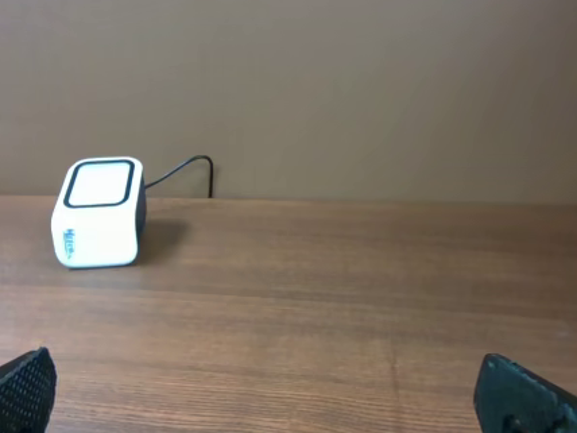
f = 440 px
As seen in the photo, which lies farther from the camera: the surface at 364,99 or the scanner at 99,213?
surface at 364,99

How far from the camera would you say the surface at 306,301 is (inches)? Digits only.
16.6

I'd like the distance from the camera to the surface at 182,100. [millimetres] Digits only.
583

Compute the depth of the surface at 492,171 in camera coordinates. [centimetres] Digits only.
61.3

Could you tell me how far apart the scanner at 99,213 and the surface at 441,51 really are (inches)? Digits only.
17.6

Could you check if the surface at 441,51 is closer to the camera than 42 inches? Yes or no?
yes

